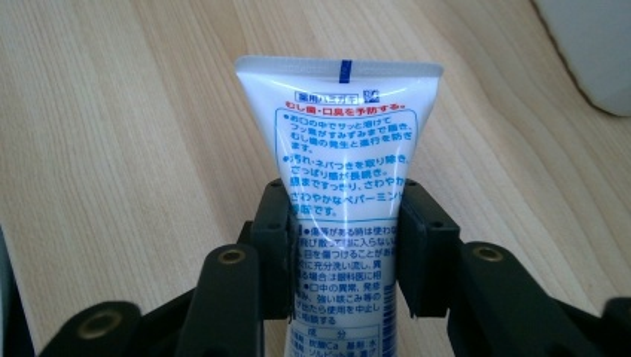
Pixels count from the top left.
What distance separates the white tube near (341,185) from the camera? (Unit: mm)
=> 82 millimeters
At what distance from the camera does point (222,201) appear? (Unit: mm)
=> 144 millimeters
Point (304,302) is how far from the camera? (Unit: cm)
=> 8.3 centimeters
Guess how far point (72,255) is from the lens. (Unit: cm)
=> 13.5 centimeters
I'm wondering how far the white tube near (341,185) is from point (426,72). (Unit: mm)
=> 36 millimeters
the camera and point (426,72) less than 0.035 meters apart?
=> Nope
